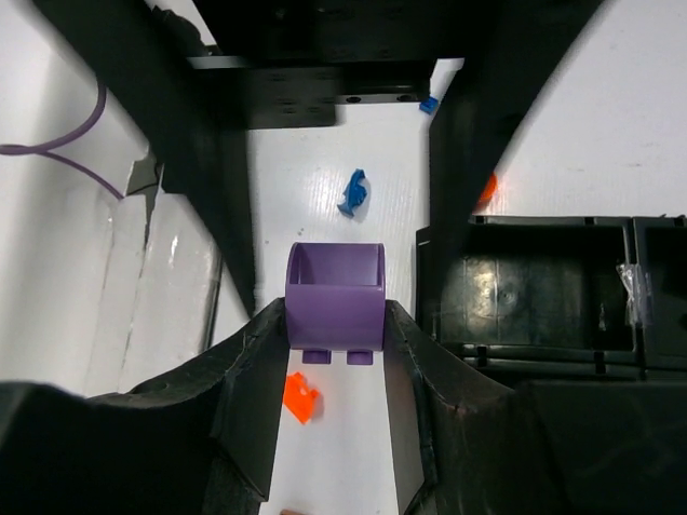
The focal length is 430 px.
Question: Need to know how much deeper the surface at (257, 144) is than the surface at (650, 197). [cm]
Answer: Close to 9.4 centimeters.

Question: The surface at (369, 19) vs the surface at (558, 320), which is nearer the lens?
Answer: The surface at (369, 19) is the nearer one.

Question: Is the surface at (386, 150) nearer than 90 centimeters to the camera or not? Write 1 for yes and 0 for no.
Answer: 1

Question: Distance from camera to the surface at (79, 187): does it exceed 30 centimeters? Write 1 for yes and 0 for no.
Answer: 1

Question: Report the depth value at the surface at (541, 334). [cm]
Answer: Somewhere near 40.7 centimeters.

